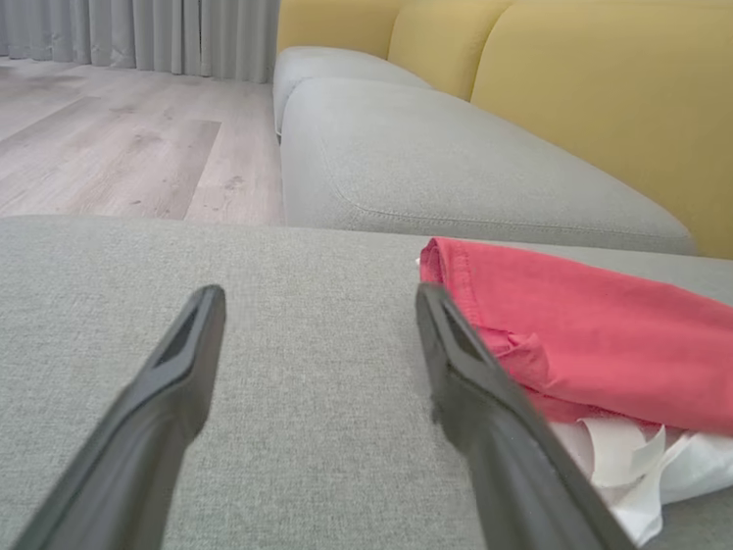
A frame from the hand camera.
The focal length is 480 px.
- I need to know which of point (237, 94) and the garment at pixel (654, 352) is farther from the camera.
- point (237, 94)
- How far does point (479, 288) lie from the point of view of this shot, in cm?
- about 25.3 cm
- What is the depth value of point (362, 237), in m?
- about 0.438 m
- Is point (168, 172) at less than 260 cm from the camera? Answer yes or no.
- yes
